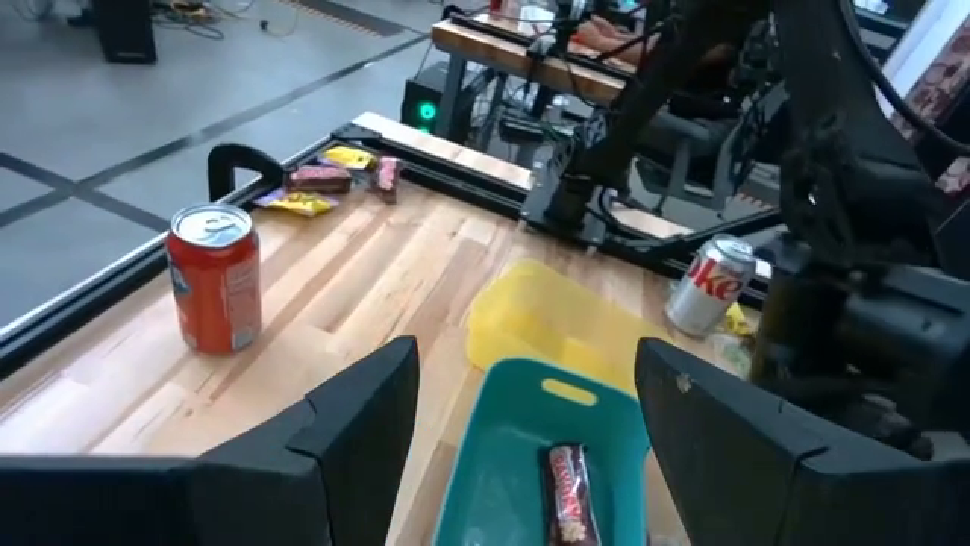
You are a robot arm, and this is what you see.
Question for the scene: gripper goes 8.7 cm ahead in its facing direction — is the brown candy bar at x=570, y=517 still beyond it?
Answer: yes
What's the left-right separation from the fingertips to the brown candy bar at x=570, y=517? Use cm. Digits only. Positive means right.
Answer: +5.1
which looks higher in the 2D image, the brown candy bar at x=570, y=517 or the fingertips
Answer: the fingertips
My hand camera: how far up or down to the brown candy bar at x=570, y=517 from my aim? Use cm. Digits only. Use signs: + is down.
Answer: +23.9
